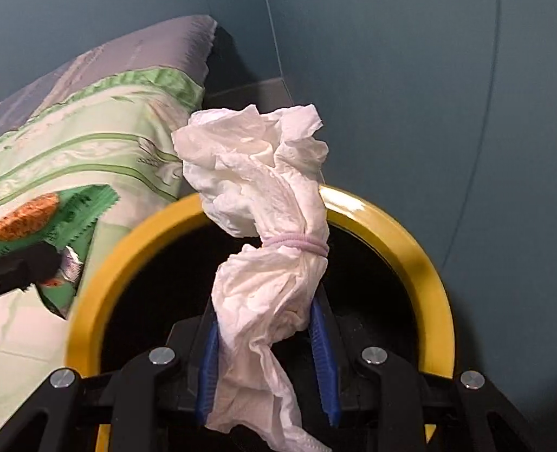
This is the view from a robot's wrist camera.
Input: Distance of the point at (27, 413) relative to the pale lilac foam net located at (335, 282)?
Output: can't see any pale lilac foam net
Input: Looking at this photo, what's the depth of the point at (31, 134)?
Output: 0.582 m
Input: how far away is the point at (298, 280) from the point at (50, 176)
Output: 0.479 m
